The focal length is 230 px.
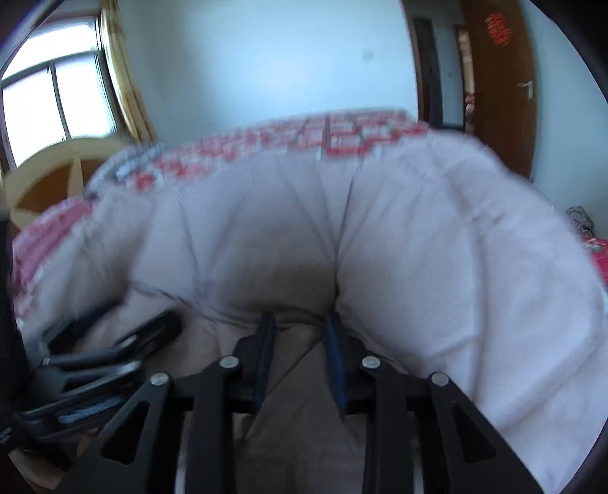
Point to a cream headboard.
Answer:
(57, 167)

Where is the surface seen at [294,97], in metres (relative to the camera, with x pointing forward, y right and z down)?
(1.618, -0.027, -1.338)

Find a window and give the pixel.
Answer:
(57, 103)

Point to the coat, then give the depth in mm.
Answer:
(437, 266), 100 mm

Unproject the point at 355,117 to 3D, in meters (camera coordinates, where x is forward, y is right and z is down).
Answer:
(0.818, 0.240, -0.582)

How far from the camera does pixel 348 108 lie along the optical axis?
1633 mm

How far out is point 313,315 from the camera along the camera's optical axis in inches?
4.76

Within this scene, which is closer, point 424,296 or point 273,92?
point 424,296

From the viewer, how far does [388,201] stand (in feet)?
0.432

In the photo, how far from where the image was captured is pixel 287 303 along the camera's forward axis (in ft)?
0.395

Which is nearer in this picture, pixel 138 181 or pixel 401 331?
pixel 401 331

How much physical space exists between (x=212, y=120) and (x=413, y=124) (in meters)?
1.836

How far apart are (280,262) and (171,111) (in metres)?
2.441

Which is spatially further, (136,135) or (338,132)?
(136,135)

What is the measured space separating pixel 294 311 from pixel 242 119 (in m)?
2.129

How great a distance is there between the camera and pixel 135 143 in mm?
1351

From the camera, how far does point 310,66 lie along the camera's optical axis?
4.657ft

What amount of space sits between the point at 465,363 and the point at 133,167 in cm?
148.2

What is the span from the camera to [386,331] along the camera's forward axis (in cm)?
10.6
